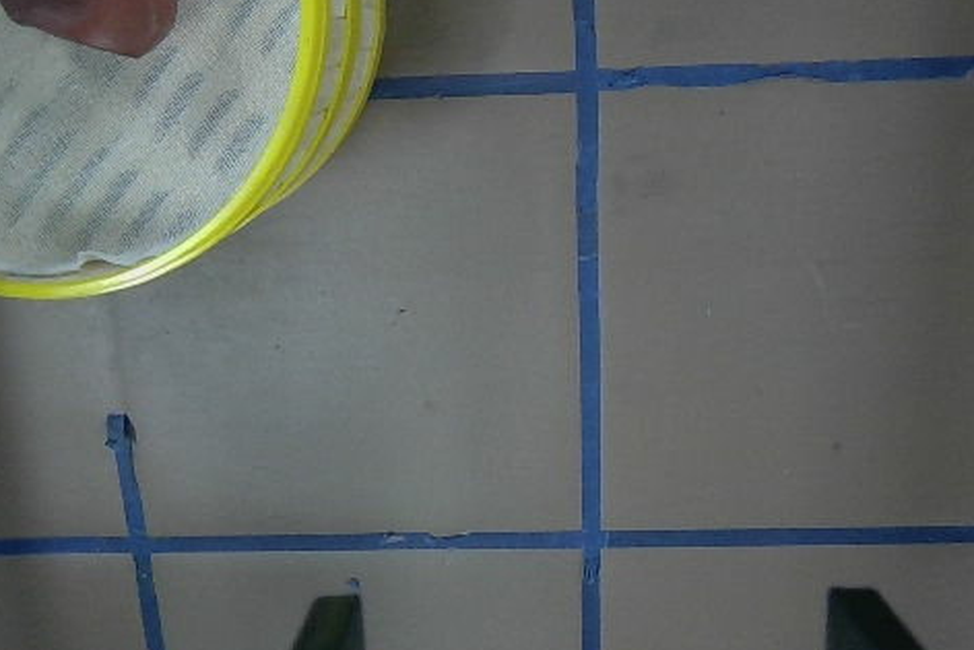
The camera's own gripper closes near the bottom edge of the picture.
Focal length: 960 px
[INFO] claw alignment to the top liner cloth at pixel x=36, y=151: 200 mm to the left, 85 mm up.
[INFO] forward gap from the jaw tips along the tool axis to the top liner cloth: 222 mm.
